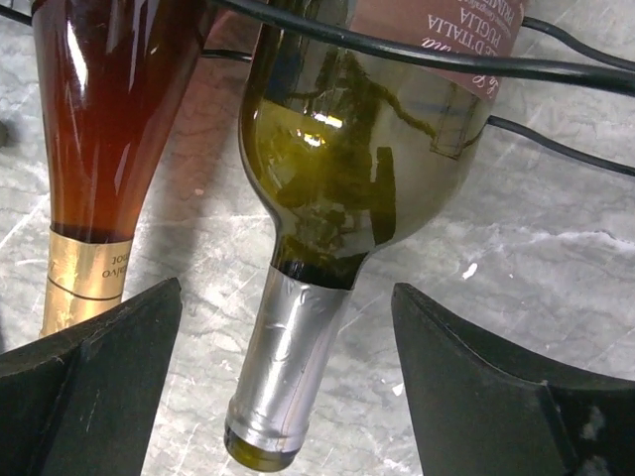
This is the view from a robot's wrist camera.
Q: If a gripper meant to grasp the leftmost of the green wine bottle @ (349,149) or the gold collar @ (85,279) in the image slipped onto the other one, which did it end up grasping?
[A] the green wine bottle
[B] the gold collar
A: [A]
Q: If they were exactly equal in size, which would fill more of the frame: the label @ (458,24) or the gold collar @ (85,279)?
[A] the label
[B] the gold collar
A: [A]
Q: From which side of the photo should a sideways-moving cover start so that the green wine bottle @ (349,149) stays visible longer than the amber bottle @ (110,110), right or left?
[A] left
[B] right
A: [A]
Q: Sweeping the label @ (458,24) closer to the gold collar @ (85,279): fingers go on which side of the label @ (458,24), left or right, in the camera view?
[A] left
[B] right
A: [B]
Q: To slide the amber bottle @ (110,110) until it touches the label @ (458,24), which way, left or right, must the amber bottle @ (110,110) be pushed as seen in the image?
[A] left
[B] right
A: [B]
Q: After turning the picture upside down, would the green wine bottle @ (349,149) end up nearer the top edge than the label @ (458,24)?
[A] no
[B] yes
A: [B]
